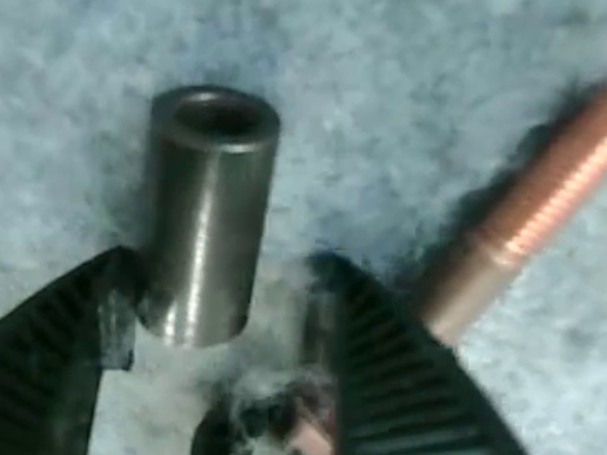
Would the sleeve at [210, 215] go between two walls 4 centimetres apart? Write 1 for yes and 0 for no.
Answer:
1
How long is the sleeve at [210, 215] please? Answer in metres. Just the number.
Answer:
0.038
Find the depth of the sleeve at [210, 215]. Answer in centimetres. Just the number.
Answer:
9.9
